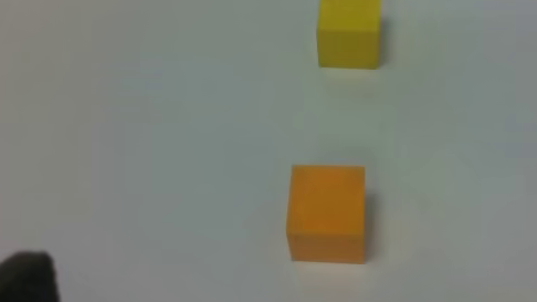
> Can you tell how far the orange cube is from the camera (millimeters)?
350 mm
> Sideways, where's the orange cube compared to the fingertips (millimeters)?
right 10 mm
